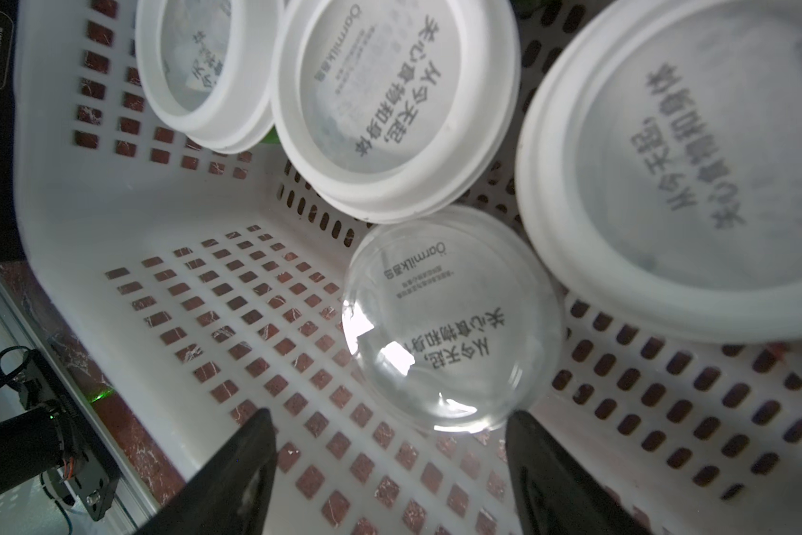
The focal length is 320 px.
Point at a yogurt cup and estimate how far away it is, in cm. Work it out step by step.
Pixel: (396, 67)
Opposite edges: (272, 94), (517, 94)
Size in pixels = 517 − 272 = 245 px
True size ≈ 6.8 cm
Depth = focal length × true size / size in pixels = 320 × 6.8 / 245 = 8.9 cm
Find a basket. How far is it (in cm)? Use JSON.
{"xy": [188, 251], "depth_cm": 15.6}
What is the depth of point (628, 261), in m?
0.068
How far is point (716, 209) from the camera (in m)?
0.064
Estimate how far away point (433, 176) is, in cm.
8.4
